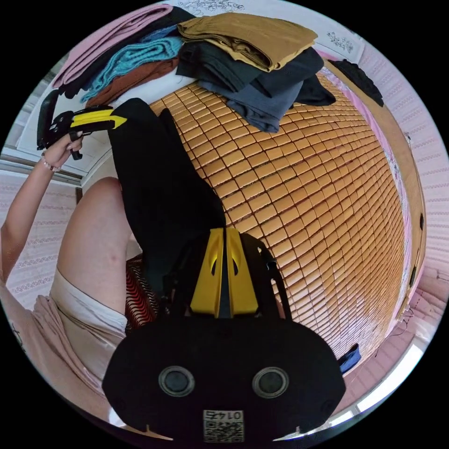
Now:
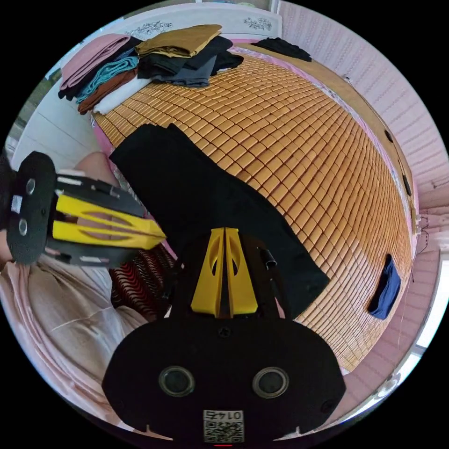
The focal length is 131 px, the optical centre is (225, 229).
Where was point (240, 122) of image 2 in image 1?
[277, 198]
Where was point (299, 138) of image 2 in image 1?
[331, 229]
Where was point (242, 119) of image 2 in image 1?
[281, 193]
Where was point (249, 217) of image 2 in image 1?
hidden
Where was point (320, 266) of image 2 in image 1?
hidden
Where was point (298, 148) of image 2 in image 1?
[325, 242]
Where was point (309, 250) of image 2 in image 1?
hidden
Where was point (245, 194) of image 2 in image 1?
hidden
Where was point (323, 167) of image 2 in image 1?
[338, 264]
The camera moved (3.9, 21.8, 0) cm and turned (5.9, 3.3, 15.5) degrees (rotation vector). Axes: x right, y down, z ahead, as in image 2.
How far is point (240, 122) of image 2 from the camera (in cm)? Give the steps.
Same point in image 1: (277, 198)
Lens distortion: too large to triangulate
Depth ≈ 27.9 cm
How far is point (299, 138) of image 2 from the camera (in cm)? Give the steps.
Same point in image 1: (331, 229)
Lens distortion: too large to triangulate
Depth ≈ 29.0 cm
